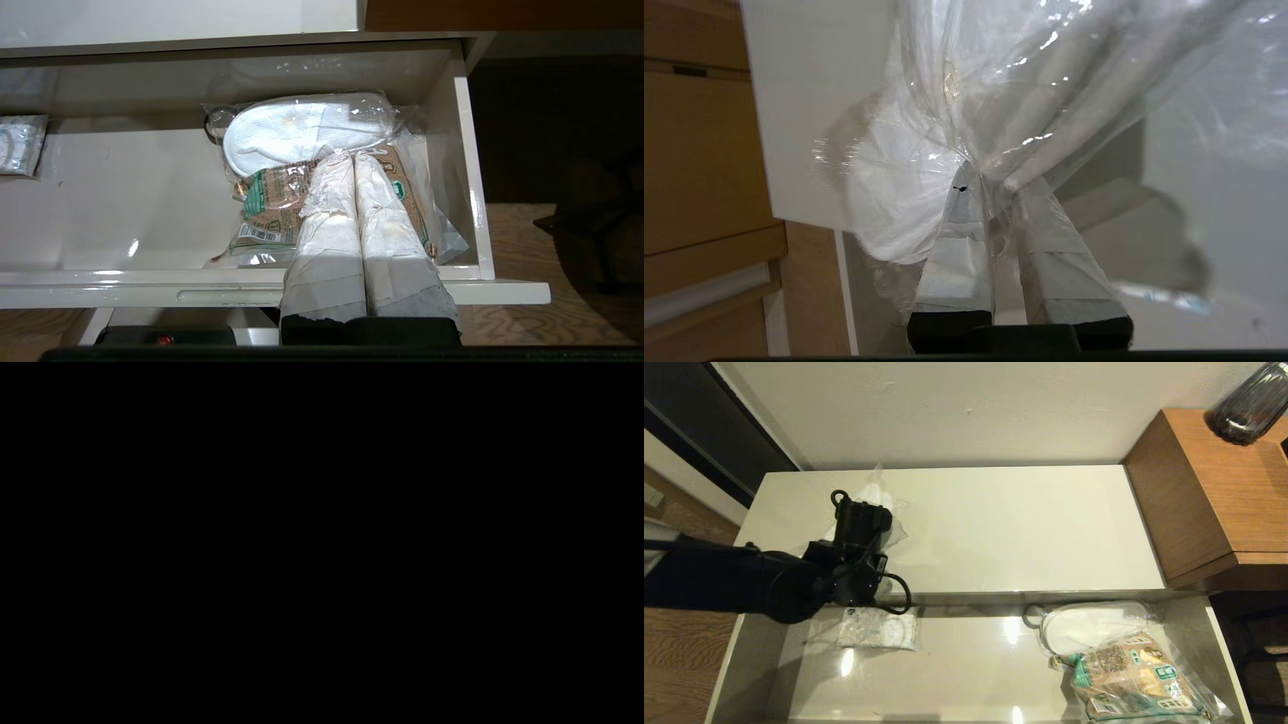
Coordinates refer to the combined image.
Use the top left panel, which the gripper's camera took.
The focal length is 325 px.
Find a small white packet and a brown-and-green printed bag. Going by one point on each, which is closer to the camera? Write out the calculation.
Small white packet: pixel (17, 143), depth ~ 53.2 cm
Brown-and-green printed bag: pixel (271, 202), depth ~ 46.0 cm
Comparison: 46.0 < 53.2
Answer: brown-and-green printed bag
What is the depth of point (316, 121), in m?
0.504
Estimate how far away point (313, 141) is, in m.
0.506
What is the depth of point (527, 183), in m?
0.896
